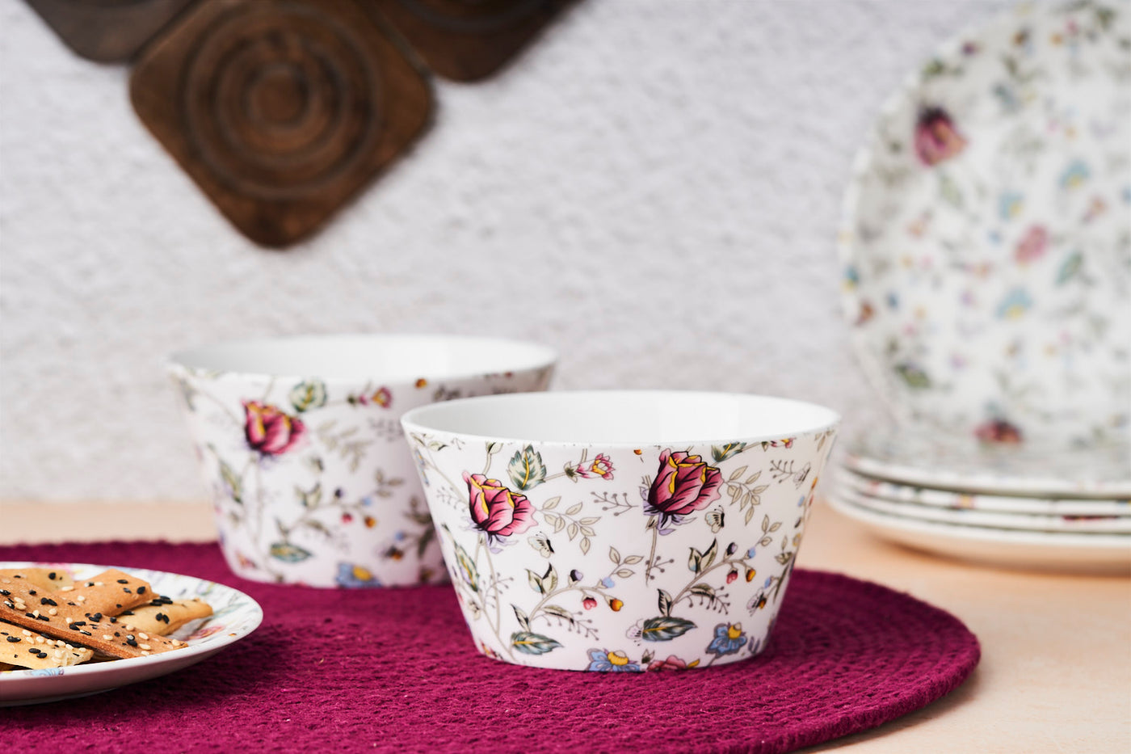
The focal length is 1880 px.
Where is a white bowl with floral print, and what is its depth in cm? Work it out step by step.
Pixel: (619, 521)
Edge pixels: (435, 521), (805, 517)
Size in pixels = √((805 - 435)² + (521 - 517)²) = 370 px
Physical size ≈ 12.1 cm
Depth = focal length · physical size / size in pixels = 1880 · 12.1 / 370 = 61.5 cm
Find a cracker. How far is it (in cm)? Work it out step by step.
Pixel: (102, 595)
Edge pixels: (0, 582), (152, 589)
Size in pixels = √((152 - 0)² + (589 - 582)²) = 152 px
Physical size ≈ 4.9 cm
Depth = focal length · physical size / size in pixels = 1880 · 4.9 / 152 = 60.6 cm
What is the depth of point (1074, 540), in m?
0.760
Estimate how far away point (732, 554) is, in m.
0.613
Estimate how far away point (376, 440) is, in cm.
71.0
